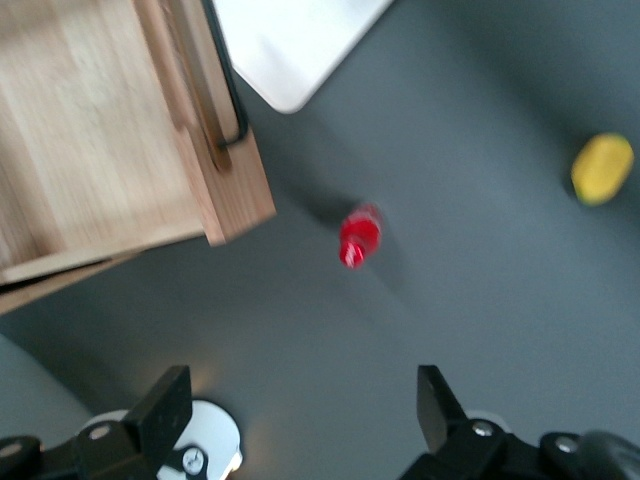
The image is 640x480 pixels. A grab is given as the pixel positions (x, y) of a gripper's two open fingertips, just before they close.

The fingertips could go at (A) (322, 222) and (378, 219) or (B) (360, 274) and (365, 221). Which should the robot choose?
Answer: B

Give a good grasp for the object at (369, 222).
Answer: [[336, 235], [378, 253]]

